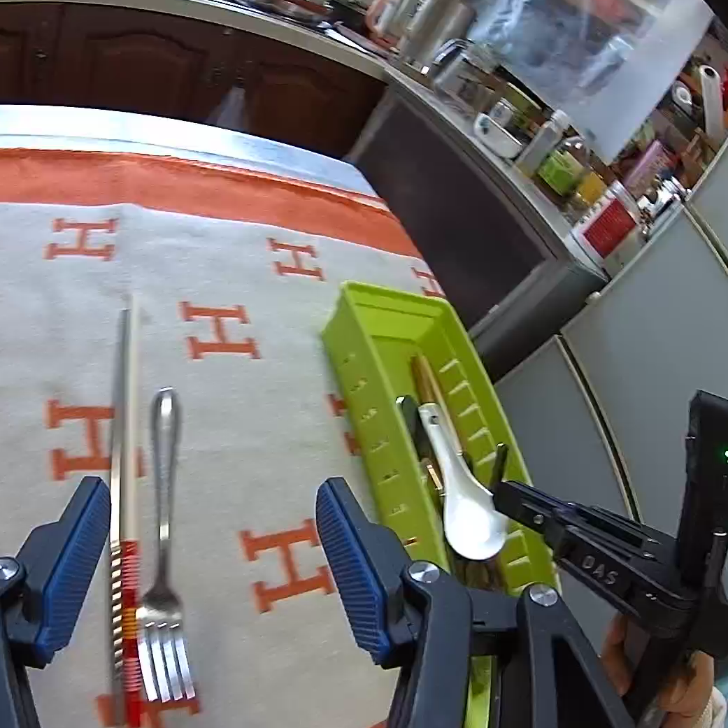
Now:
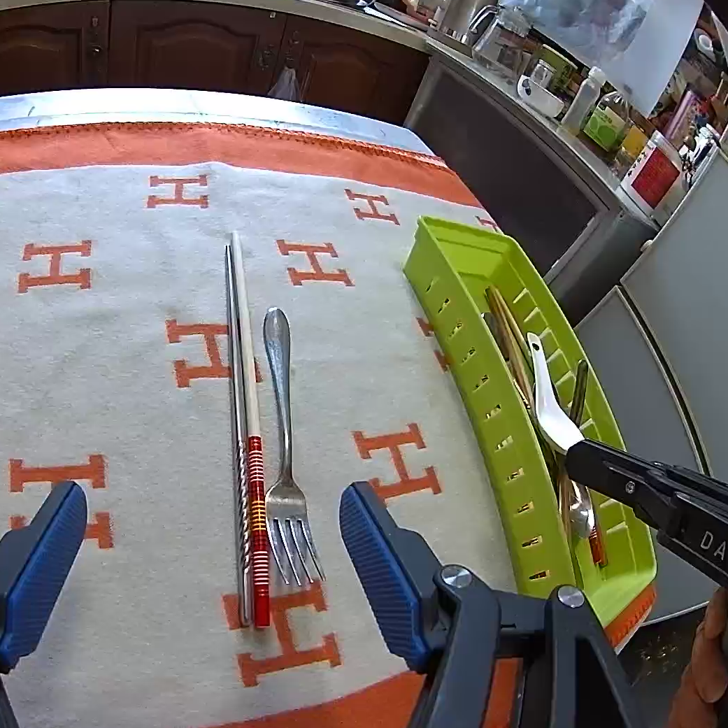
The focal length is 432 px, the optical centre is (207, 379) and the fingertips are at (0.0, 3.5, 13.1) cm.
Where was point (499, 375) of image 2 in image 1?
[408, 473]
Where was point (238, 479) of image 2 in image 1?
[111, 584]
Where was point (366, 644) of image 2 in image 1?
out of view
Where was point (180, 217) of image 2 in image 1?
[78, 271]
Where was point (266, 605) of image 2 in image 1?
[138, 707]
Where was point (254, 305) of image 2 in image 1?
[144, 384]
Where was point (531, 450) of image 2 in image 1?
[433, 554]
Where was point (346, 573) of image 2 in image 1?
[224, 677]
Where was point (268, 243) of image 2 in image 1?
[172, 305]
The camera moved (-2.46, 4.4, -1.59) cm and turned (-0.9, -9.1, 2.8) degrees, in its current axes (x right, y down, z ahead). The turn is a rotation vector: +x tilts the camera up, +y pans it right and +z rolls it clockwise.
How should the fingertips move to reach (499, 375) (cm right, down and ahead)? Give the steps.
Match in image 1: (408, 473)
Lens distortion: too large to triangulate
Depth by eye ~ 20.7 cm
Right of the camera ~ 16.8 cm
Down from the camera ~ -0.2 cm
From the fingertips = (right, down, depth) - fingertips = (16.8, -0.2, 20.7) - (0.0, 3.5, 13.1) = (16.8, -3.7, 7.6) cm
Would the fingertips close on that exact spot? no
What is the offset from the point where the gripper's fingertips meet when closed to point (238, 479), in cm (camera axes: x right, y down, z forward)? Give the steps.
Match in image 1: (111, 584)
Lens distortion: too large to triangulate
Depth by eye ~ 19.8 cm
Right of the camera = (x - centre x) * depth / focal length = (238 - 207) * 19.8 / 432 = 1.4 cm
Down from the camera = (y - centre y) * depth / focal length = (479 - 379) * 19.8 / 432 = 4.6 cm
From the fingertips = (right, down, depth) - fingertips = (1.4, 4.6, 19.8) - (0.0, 3.5, 13.1) = (1.4, 1.1, 6.7) cm
Would the fingertips close on that exact spot? no
